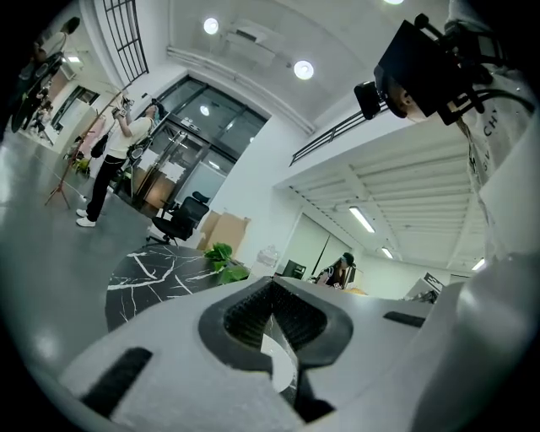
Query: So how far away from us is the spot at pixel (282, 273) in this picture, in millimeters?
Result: Somewhere near 3595 millimeters.
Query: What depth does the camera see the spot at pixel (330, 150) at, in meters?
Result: Around 1.813 meters.
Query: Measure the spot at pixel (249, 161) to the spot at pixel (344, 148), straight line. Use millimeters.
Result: The distance is about 2383 millimeters.
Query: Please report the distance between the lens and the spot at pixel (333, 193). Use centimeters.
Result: I'd say 288.0 centimeters.
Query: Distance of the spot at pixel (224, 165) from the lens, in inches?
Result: Around 129.2 inches.
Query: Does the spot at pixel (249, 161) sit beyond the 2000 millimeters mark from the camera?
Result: yes
